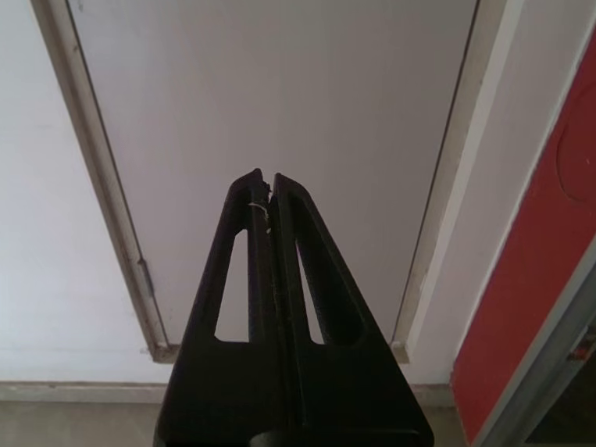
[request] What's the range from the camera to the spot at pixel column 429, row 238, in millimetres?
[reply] Roughly 930 mm.
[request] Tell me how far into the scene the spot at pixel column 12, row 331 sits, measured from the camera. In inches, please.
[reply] 41.3 in.
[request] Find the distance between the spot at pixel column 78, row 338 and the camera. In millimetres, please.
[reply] Maybe 1068 mm.
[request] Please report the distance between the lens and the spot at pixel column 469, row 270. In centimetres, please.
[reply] It's roughly 94.3 cm from the lens.
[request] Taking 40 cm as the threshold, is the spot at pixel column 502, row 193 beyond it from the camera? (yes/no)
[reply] yes
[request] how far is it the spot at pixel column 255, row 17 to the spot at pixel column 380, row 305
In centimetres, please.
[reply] I get 64.3 cm.
